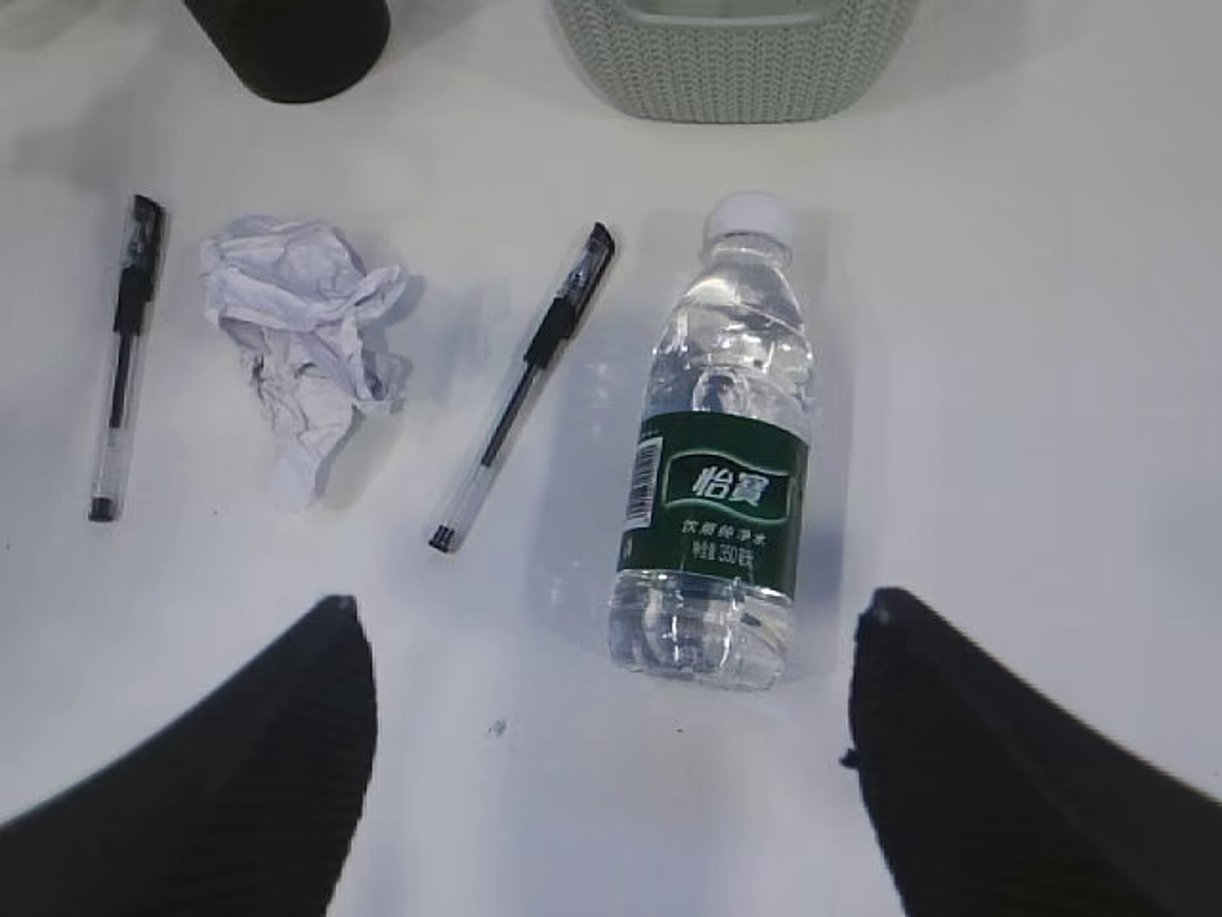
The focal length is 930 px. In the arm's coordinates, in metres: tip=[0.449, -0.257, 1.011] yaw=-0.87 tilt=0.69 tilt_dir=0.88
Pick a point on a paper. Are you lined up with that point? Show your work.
Paper: pixel (291, 291)
Spot straight below the gripper: (679, 644)
Offset right in the image: about -0.145 m
Offset up in the image: about 0.133 m
Image right, in the arm's axes = (cos(yaw), sin(yaw)) = (cos(-0.87), sin(-0.87)) = (0.645, -0.764)
Image up, in the arm's axes = (-sin(yaw), cos(yaw)) = (0.764, 0.645)
Move = offset right * image right + offset up * image up = -0.145 * (0.645, -0.764) + 0.133 * (0.764, 0.645) = (0.008, 0.197) m
Goal = tip + move = (0.449, -0.257) + (0.008, 0.197) = (0.457, -0.060) m
Distance to move = sqrt(0.008^2 + 0.197^2) = 0.197 m
Lined up (within 0.02 m)? 0.197 >= 0.02, so no
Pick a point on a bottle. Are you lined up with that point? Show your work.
Bottle: pixel (701, 600)
Spot straight below the gripper: (679, 644)
Offset right in the image: about 0.007 m
Offset up in the image: about 0.013 m
Image right, in the arm's axes = (cos(yaw), sin(yaw)) = (cos(-0.87), sin(-0.87)) = (0.645, -0.764)
Image up, in the arm's axes = (-sin(yaw), cos(yaw)) = (0.764, 0.645)
Move = offset right * image right + offset up * image up = 0.007 * (0.645, -0.764) + 0.013 * (0.764, 0.645) = (0.014, 0.003) m
Goal = tip + move = (0.449, -0.257) + (0.014, 0.003) = (0.463, -0.254) m
Distance to move = sqrt(0.014^2 + 0.003^2) = 0.014 m
Lined up (within 0.02 m)? 0.014 < 0.02, so yes
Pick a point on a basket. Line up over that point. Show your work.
Basket: pixel (799, 65)
Spot straight below the gripper: (679, 644)
Offset right in the image: about 0.049 m
Offset up in the image: about 0.212 m
Image right, in the arm's axes = (cos(yaw), sin(yaw)) = (cos(-0.87), sin(-0.87)) = (0.645, -0.764)
Image up, in the arm's axes = (-sin(yaw), cos(yaw)) = (0.764, 0.645)
Move = offset right * image right + offset up * image up = 0.049 * (0.645, -0.764) + 0.212 * (0.764, 0.645) = (0.194, 0.099) m
Goal = tip + move = (0.449, -0.257) + (0.194, 0.099) = (0.643, -0.158) m
Distance to move = sqrt(0.194^2 + 0.099^2) = 0.218 m
Lined up to begin with (within 0.02 m)? 0.218 >= 0.02, so no
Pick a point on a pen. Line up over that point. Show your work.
Pen: pixel (146, 218)
Spot straight below the gripper: (679, 644)
Offset right in the image: about -0.238 m
Offset up in the image: about 0.191 m
Image right, in the arm's axes = (cos(yaw), sin(yaw)) = (cos(-0.87), sin(-0.87)) = (0.645, -0.764)
Image up, in the arm's axes = (-sin(yaw), cos(yaw)) = (0.764, 0.645)
Move = offset right * image right + offset up * image up = -0.238 * (0.645, -0.764) + 0.191 * (0.764, 0.645) = (-0.008, 0.305) m
Goal = tip + move = (0.449, -0.257) + (-0.008, 0.305) = (0.441, 0.048) m
Distance to move = sqrt((-0.008)^2 + 0.305^2) = 0.305 m
Lined up to begin with (within 0.02 m)? 0.305 >= 0.02, so no
